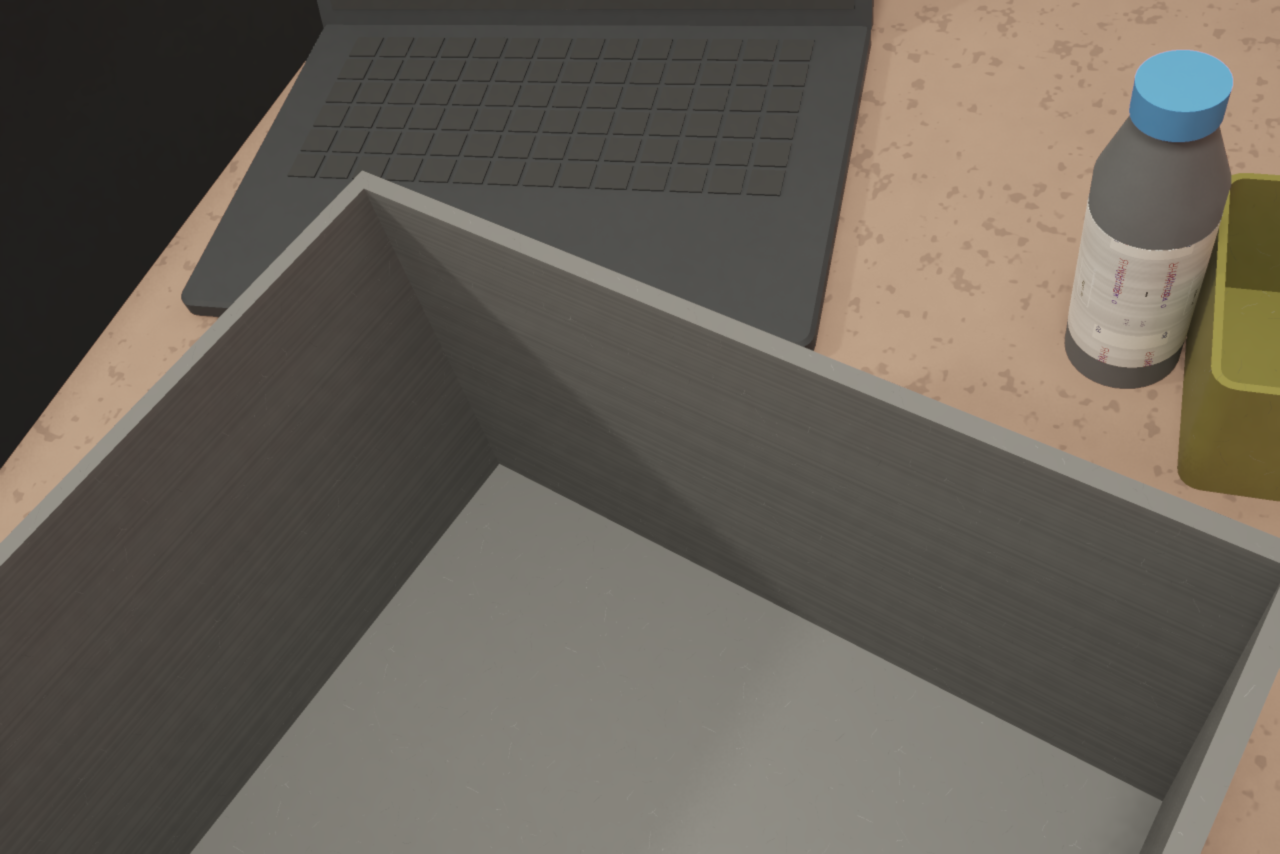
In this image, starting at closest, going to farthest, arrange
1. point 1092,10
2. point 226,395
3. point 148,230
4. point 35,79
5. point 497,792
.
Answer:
point 226,395 → point 497,792 → point 1092,10 → point 35,79 → point 148,230

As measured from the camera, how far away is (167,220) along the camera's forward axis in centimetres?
80.6

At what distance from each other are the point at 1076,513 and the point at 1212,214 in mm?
178

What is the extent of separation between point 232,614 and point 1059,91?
45.4cm

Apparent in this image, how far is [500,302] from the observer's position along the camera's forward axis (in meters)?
0.41

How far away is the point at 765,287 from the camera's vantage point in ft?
1.83

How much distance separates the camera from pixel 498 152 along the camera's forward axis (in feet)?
2.09

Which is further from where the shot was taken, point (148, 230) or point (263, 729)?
point (148, 230)

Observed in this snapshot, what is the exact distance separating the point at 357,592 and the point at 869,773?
206mm

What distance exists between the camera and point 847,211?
590 millimetres

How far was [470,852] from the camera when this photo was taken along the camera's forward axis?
44.4cm

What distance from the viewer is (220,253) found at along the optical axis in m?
0.63

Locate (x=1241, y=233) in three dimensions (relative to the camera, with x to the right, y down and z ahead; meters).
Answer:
(0.241, -0.078, 0.498)

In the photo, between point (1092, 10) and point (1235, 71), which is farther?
point (1092, 10)

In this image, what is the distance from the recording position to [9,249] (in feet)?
2.29

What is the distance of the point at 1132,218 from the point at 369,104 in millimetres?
416

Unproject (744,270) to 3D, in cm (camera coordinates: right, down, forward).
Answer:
(4.8, -7.1, 56.4)

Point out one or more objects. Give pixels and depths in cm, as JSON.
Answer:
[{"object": "laptop", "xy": [580, 139], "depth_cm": 63.2}]
